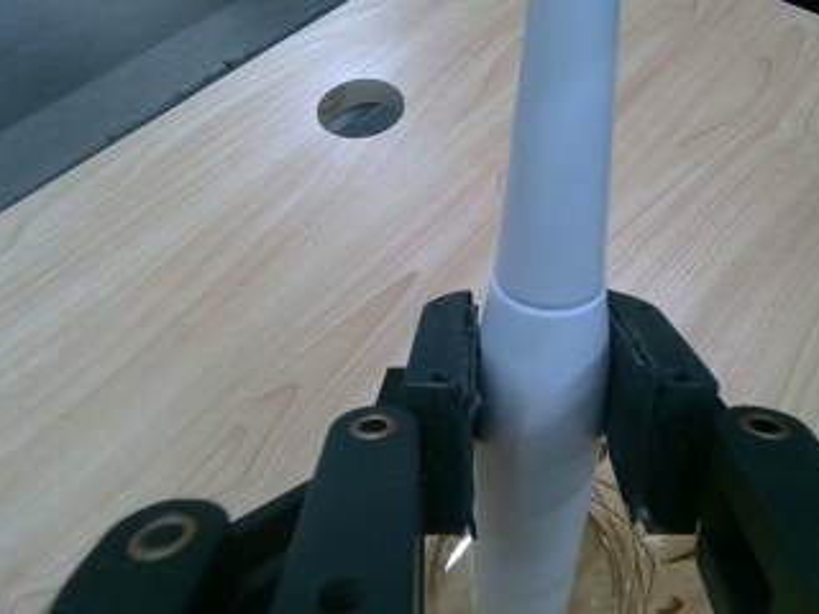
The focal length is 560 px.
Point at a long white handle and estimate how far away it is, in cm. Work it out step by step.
Pixel: (543, 321)
Endpoints: (488, 304), (606, 309)
Span in pixels = √((606 − 488)² + (309 − 304)²) = 118 px
Physical span ≈ 1.8 cm
Depth = focal length × physical span ÷ span in pixels = 560 × 1.8 ÷ 118 = 8.5 cm
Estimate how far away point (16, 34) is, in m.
1.327
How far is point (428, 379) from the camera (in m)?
0.077
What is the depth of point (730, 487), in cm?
6.6
